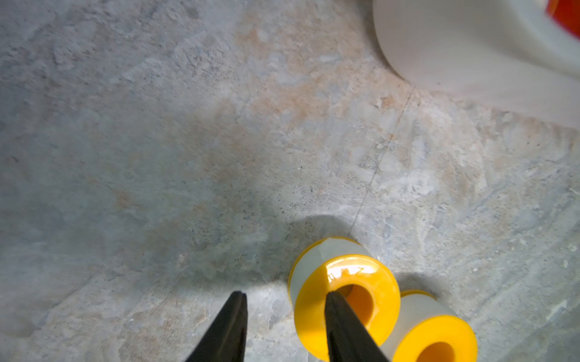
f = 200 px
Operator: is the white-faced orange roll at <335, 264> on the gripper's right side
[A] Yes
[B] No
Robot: [A]
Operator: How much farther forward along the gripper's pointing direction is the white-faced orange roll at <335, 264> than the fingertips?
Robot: 6 mm
